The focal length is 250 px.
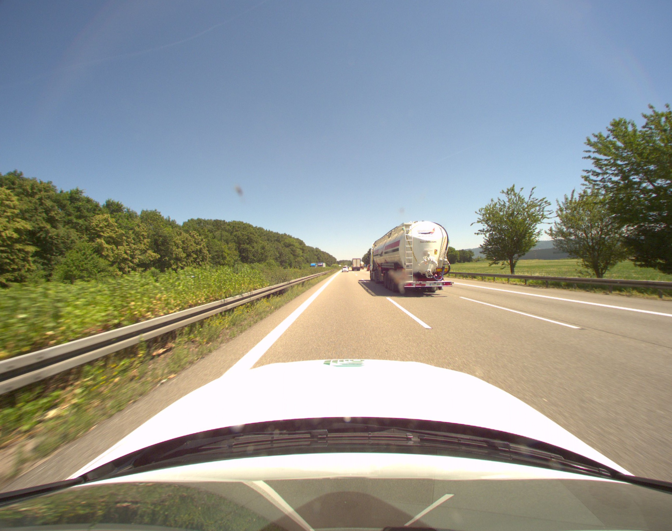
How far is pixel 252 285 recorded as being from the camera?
8.35 m

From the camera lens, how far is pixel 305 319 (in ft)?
23.7

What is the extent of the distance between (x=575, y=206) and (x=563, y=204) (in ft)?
2.87

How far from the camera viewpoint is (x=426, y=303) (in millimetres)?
10022

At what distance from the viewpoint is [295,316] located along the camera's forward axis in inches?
305

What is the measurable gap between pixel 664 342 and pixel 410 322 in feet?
15.4

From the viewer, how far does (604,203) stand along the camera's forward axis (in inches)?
678

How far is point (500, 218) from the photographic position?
28.4m

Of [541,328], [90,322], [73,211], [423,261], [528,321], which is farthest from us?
[73,211]

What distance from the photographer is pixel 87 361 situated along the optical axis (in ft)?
9.93

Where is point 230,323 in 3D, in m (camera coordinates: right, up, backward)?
(-2.57, -1.38, -5.88)

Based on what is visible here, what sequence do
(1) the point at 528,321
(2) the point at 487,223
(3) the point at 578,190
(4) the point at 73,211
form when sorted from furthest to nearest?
(4) the point at 73,211
(2) the point at 487,223
(3) the point at 578,190
(1) the point at 528,321

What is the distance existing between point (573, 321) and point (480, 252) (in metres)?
28.9

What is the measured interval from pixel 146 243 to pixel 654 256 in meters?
65.5

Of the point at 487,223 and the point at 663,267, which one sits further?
the point at 487,223

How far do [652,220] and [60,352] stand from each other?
24439 millimetres

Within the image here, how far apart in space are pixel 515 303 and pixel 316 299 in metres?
8.14

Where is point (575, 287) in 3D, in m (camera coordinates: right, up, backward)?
(15.02, -1.45, -16.05)

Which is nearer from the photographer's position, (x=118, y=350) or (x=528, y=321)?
(x=118, y=350)

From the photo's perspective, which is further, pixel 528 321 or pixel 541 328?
pixel 528 321

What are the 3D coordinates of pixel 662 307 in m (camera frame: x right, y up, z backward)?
(10.69, -1.44, -8.37)

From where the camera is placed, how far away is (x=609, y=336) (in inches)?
203

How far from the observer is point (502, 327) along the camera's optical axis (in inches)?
239
